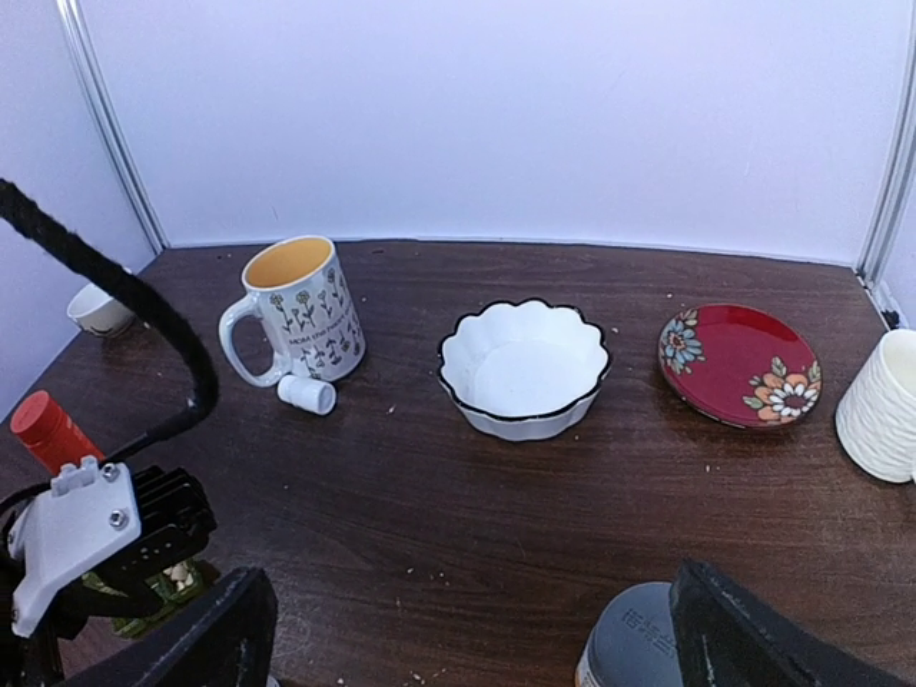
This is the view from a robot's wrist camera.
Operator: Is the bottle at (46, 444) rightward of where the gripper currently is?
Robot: nope
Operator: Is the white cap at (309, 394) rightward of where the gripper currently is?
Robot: nope
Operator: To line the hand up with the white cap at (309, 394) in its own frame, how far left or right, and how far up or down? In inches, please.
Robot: left: 5 inches, down: 5 inches
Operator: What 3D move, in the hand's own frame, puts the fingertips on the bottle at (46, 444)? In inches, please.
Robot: left: 15 inches, down: 5 inches, forward: 7 inches
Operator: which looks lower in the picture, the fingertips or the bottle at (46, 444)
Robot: the fingertips
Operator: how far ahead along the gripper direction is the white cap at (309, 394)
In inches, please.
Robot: 11 inches
